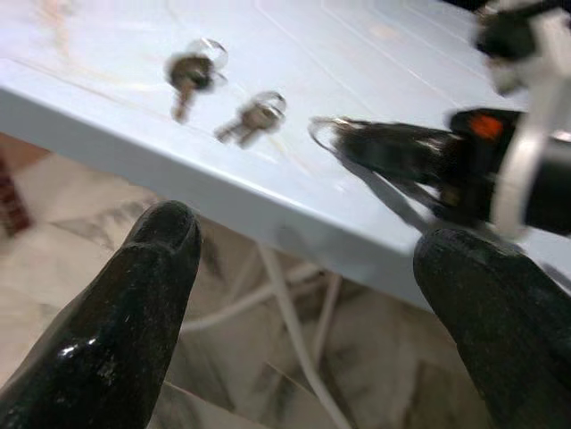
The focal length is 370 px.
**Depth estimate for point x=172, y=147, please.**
Looks like 22.5 cm.

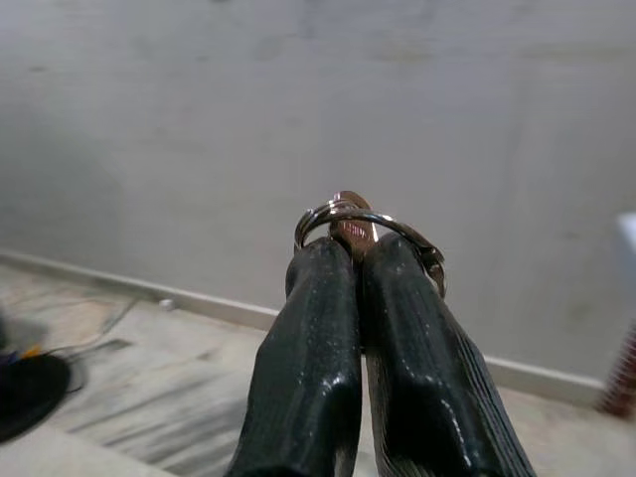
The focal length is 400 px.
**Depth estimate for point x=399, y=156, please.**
Looks like 84.7 cm.

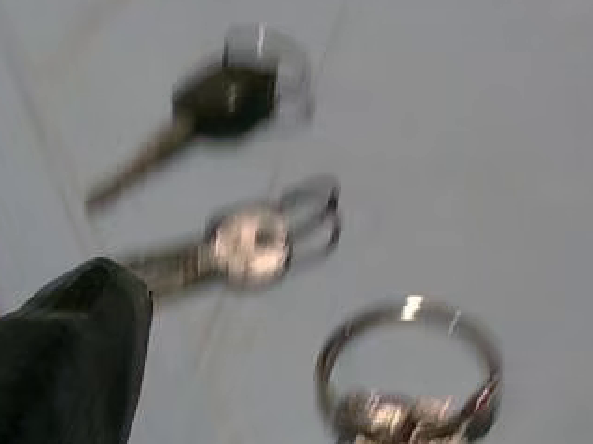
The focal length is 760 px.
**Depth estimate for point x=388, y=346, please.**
Looks like 18.0 cm.

